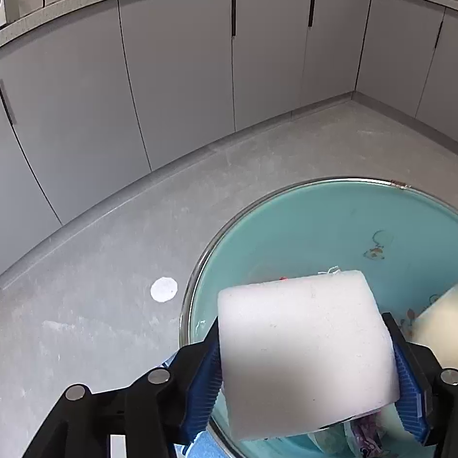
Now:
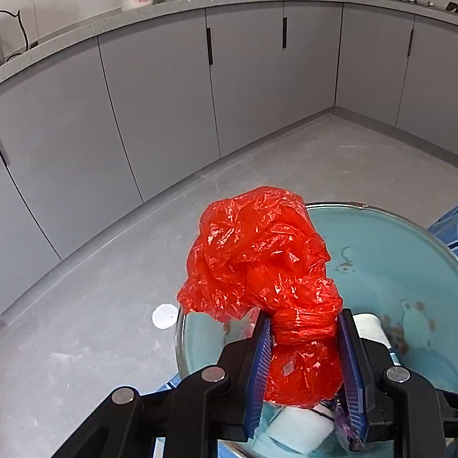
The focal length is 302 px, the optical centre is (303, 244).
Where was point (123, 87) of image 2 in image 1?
[140, 52]
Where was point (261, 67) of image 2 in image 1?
[284, 44]
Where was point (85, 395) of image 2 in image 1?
[75, 367]
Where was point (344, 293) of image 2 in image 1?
[370, 282]
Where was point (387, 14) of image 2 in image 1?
[417, 4]
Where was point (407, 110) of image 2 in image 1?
[429, 102]
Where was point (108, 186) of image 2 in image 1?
[116, 152]
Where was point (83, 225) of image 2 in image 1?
[87, 191]
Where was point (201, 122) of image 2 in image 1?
[218, 93]
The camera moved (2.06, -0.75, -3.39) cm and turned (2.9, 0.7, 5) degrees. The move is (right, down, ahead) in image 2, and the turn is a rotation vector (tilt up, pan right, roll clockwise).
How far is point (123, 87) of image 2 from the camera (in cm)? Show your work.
In image 1: (140, 52)
Lens distortion: too large to triangulate
Estimated depth ≈ 71.8 cm
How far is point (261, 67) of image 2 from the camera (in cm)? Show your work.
In image 1: (284, 44)
Lens distortion: too large to triangulate
Estimated depth ≈ 111.7 cm
